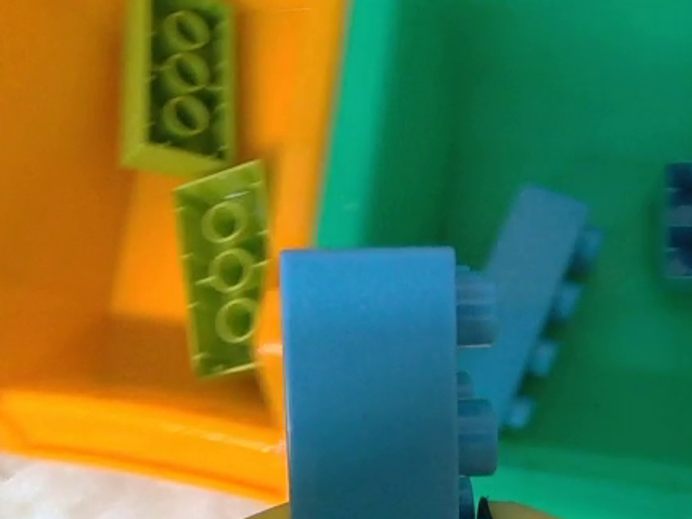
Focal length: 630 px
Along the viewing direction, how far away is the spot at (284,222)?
That's 0.133 m.
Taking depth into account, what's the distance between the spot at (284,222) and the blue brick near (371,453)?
~0.071 m
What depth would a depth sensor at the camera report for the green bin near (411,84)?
Estimated at 0.148 m.
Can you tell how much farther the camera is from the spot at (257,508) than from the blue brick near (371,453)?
0.133 m more distance.
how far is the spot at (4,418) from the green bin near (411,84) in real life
Around 0.151 m, point to point.
